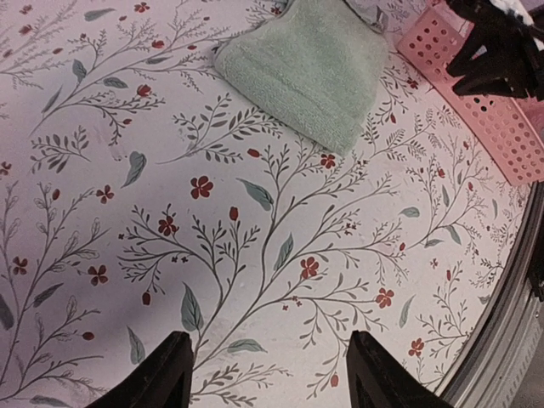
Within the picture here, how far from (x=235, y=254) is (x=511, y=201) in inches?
15.32

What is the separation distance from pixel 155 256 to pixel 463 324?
0.29 meters

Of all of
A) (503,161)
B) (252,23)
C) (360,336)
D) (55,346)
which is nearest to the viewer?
(360,336)

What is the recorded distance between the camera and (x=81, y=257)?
161 millimetres

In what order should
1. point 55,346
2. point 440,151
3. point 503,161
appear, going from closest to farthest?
point 55,346
point 440,151
point 503,161

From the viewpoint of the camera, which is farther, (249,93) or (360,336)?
(249,93)

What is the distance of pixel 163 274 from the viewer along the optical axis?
0.17 meters

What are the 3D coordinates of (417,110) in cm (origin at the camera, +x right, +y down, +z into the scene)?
(16.9, -10.1, 28.9)

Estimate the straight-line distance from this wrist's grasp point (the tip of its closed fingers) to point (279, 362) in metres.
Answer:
0.10

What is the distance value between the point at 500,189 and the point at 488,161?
43 millimetres

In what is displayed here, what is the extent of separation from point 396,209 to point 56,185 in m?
0.27

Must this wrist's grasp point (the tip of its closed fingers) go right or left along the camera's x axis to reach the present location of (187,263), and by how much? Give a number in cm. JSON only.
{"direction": "left", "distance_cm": 5.4}

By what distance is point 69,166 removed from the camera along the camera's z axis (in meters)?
0.17

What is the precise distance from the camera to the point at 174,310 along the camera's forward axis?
17.1cm

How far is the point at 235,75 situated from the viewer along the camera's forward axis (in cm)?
21.1

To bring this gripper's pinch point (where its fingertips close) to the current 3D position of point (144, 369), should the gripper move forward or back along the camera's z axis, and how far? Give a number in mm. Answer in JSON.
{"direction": "back", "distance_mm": 28}

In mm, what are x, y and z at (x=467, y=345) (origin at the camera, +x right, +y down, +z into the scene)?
(208, 153, 230)

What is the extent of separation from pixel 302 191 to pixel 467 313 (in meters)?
0.22

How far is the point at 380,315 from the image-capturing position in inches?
8.27

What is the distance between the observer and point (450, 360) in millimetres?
219

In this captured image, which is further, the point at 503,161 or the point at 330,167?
the point at 503,161

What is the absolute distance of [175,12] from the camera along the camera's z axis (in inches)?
9.18

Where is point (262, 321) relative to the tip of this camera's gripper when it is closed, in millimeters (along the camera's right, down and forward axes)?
(-5, 30, 91)

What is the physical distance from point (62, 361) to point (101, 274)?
0.07 meters

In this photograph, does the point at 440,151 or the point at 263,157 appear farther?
the point at 440,151

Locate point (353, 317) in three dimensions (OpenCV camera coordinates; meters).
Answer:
(0.064, 0.090, 0.203)

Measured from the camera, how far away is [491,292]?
0.26 meters
